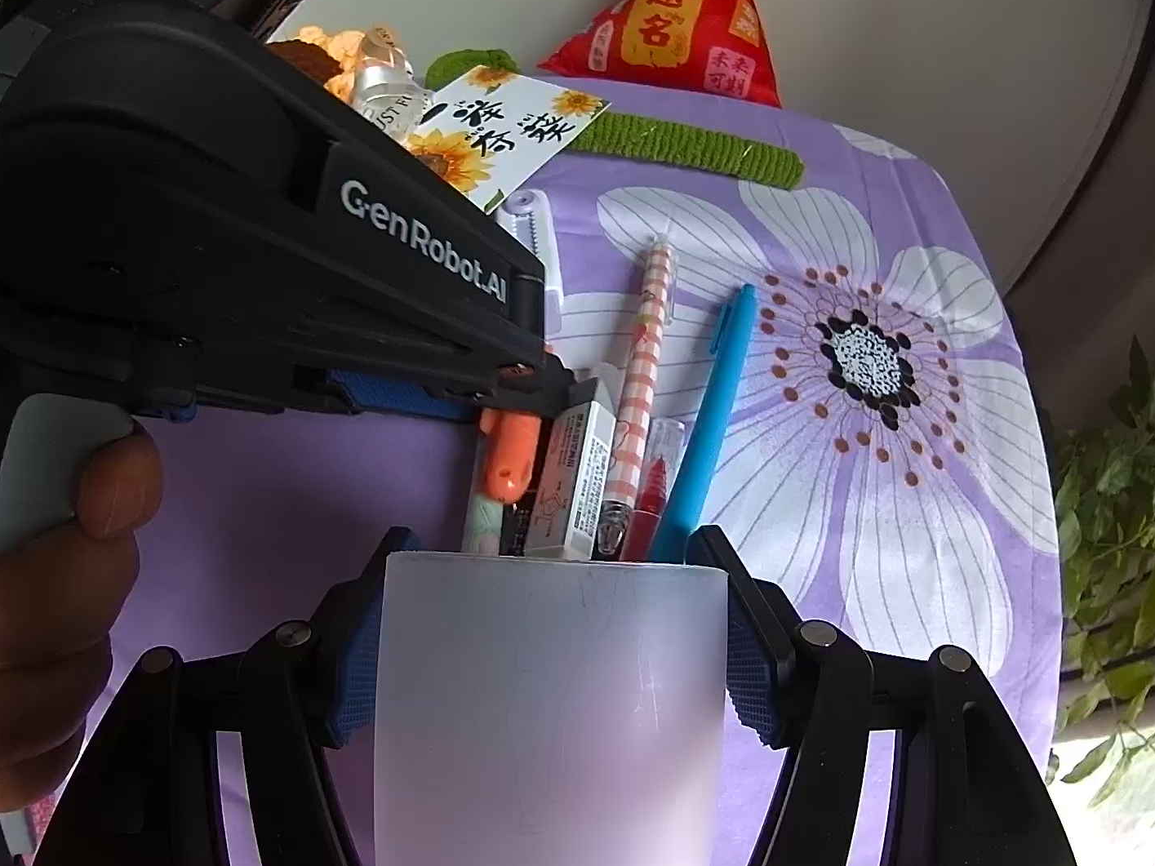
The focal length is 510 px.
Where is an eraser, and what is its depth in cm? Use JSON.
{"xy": [584, 474], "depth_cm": 13.1}
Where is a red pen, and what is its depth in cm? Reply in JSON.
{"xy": [653, 490], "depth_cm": 14.2}
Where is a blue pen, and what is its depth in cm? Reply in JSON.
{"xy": [710, 409], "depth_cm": 15.2}
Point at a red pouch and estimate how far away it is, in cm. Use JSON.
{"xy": [681, 25], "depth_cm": 28.9}
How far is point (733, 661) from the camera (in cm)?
8.9
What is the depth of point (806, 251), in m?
0.205
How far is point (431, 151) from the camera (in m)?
0.209
